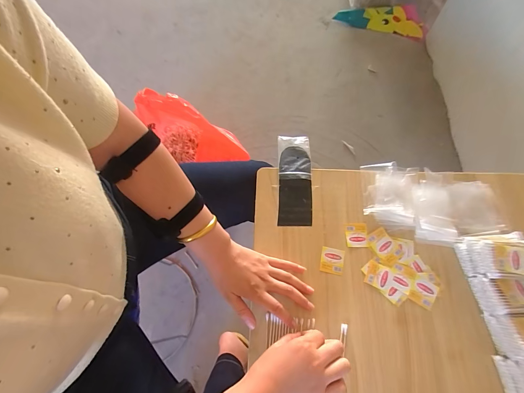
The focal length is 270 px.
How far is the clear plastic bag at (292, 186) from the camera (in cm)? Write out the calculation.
Opposite edges: (295, 136), (294, 226)
Actual span ≈ 17.8 cm
Apparent span = √((295 − 294)² + (226 − 136)²) = 90 px
Distance = focal length × actual span ÷ apparent span = 270 × 17.8 ÷ 90 = 53.4 cm
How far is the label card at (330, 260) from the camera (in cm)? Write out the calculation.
Opposite edges: (334, 248), (330, 273)
Actual span ≈ 4.4 cm
Apparent span = √((334 − 330)² + (273 − 248)²) = 25 px
Distance = focal length × actual span ÷ apparent span = 270 × 4.4 ÷ 25 = 47.5 cm
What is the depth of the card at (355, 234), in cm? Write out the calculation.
Opposite edges: (356, 223), (356, 247)
Actual span ≈ 4.4 cm
Apparent span = 247 − 223 = 24 px
Distance = focal length × actual span ÷ apparent span = 270 × 4.4 ÷ 24 = 49.5 cm
